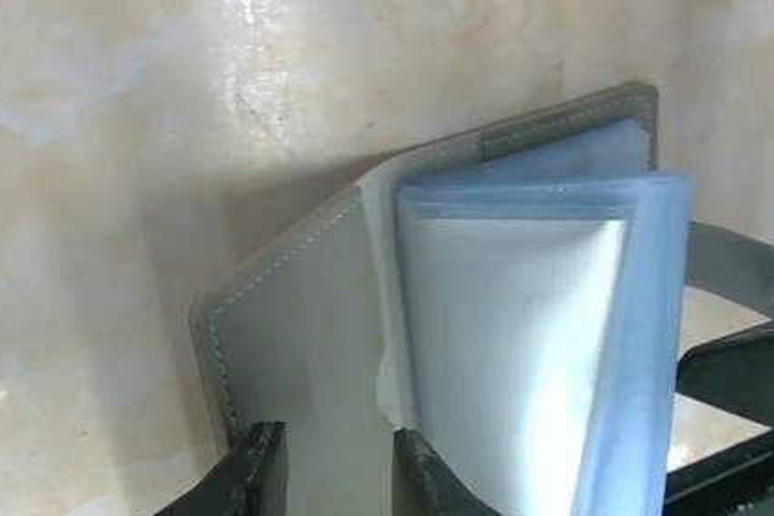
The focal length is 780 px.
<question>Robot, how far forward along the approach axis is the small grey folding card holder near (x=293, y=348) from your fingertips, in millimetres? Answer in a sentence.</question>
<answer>Moving straight along its axis, the tool tip reaches the level of the small grey folding card holder near (x=293, y=348) after 24 mm.</answer>
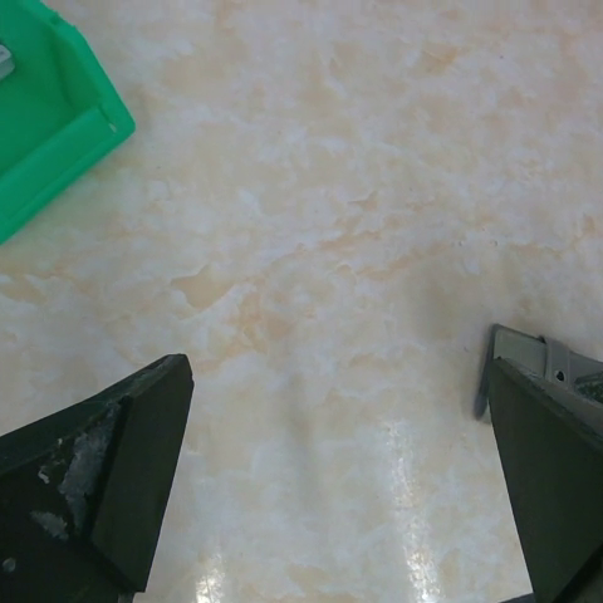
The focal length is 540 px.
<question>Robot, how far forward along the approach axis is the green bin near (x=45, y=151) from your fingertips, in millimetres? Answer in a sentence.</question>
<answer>Moving straight along its axis, the tool tip reaches the level of the green bin near (x=45, y=151) after 202 mm.</answer>
